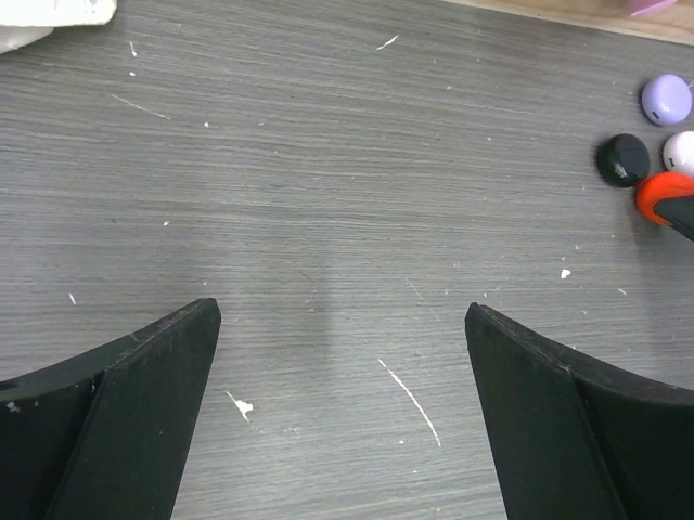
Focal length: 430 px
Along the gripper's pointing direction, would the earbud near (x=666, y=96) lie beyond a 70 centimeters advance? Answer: No.
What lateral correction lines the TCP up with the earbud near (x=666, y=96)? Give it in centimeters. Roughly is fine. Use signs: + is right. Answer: +30
